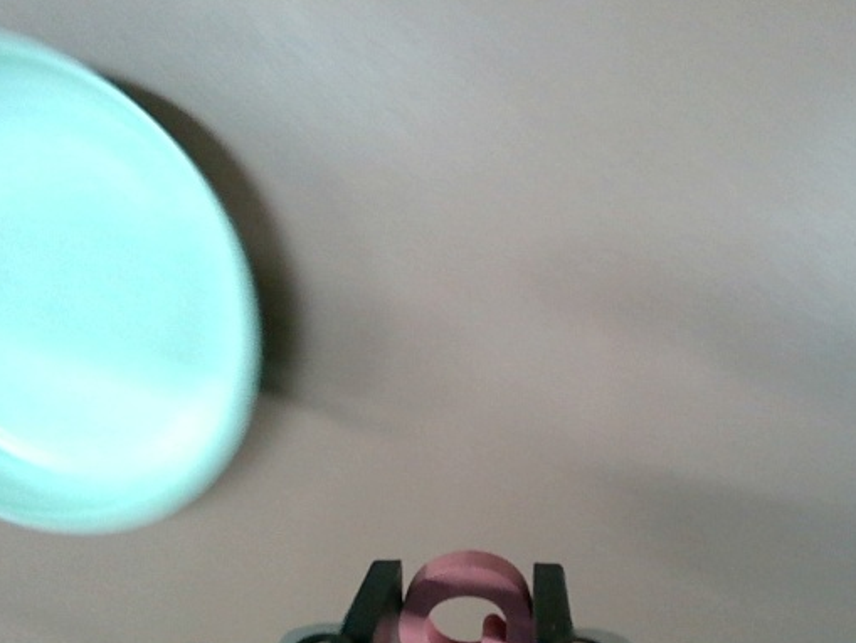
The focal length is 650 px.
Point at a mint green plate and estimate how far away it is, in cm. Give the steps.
Position in the image: (110, 313)
Edge pixels: (111, 86), (111, 529)
Apparent span = 529 - 86 = 443 px
Real span ~ 18.3 cm
Distance from the camera = focal length * real span / apparent span = 650 * 18.3 / 443 = 26.9 cm
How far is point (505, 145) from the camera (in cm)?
25.2
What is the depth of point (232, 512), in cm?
30.8
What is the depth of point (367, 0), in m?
0.242
